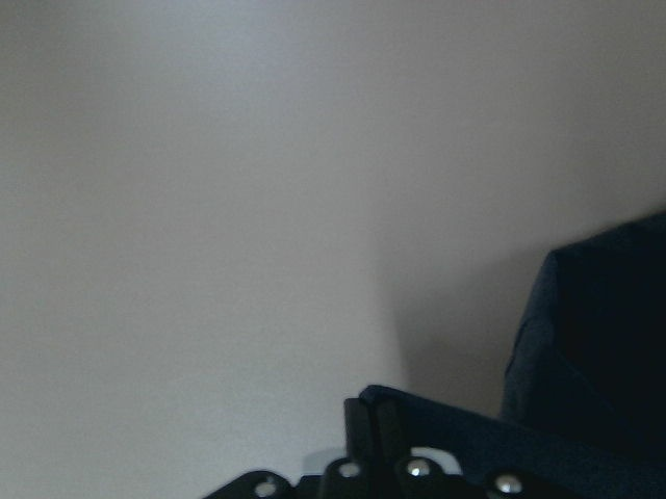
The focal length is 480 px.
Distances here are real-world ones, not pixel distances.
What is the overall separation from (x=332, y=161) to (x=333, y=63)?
0.061 m

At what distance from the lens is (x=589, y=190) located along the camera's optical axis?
0.231 meters

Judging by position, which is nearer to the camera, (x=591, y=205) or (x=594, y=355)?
(x=594, y=355)

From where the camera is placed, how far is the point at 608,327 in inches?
7.81

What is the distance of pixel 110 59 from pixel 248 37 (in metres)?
0.093

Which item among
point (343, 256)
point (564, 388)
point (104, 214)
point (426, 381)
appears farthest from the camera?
point (104, 214)

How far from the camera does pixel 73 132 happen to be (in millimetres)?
298

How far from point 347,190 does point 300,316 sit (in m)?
0.070

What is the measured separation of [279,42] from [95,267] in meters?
0.167

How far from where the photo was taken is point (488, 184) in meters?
0.240

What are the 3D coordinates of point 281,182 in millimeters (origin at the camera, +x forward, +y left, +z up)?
(262, 28, 38)

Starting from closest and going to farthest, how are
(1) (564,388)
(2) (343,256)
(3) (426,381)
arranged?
(1) (564,388)
(3) (426,381)
(2) (343,256)

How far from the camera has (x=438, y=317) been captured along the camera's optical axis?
0.226 metres

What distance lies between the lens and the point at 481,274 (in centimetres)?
22.8

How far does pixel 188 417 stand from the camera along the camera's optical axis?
230mm

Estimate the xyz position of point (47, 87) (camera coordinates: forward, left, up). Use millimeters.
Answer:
(313, 186, 107)

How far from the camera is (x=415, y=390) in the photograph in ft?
0.712

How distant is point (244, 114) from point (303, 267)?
100mm

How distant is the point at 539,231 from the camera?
229 millimetres

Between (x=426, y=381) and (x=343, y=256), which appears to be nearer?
(x=426, y=381)

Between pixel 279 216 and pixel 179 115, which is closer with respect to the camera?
pixel 279 216

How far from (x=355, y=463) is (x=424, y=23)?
0.242m

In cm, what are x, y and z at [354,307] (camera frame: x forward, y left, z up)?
(23.4, -1.0, -2.7)
